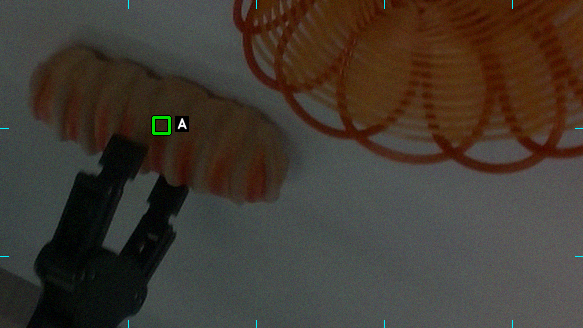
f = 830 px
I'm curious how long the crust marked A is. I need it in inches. 5.2 inches
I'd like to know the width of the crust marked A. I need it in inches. 2.0 inches
